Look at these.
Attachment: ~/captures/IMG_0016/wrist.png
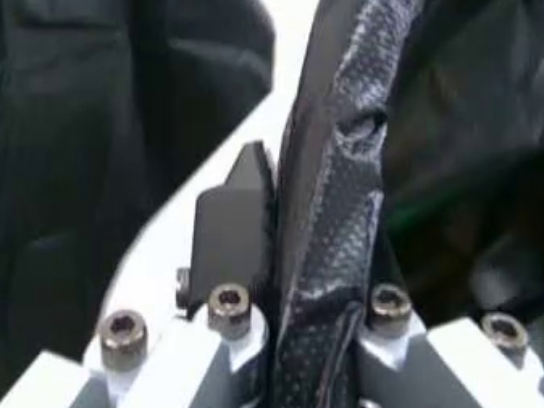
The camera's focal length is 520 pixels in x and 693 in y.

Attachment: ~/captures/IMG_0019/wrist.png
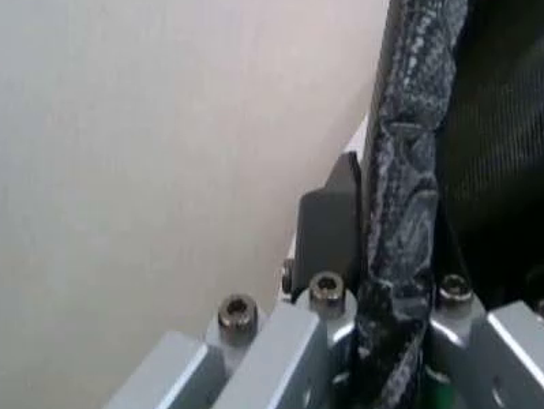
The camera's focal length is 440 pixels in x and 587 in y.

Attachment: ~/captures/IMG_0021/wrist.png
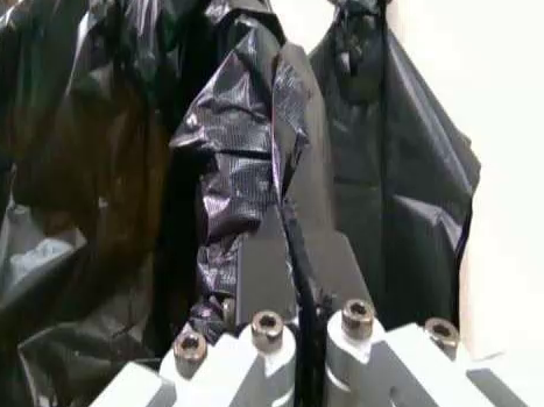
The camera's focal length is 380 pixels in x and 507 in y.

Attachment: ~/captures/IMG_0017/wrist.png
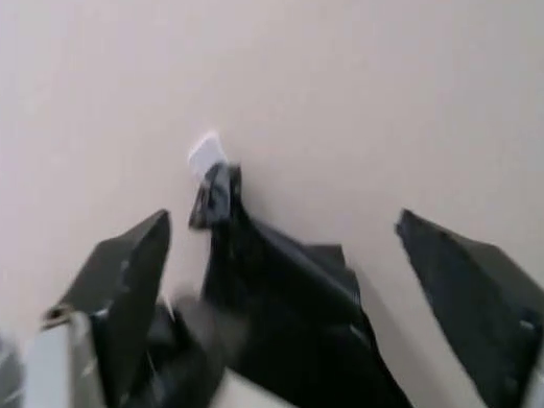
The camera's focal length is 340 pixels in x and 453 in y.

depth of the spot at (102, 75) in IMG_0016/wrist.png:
15.6 inches
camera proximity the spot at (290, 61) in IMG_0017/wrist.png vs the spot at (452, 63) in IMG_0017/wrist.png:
the spot at (452, 63) in IMG_0017/wrist.png
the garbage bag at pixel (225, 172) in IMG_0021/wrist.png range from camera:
6.1 inches
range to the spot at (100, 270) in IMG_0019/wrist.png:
16.3 inches
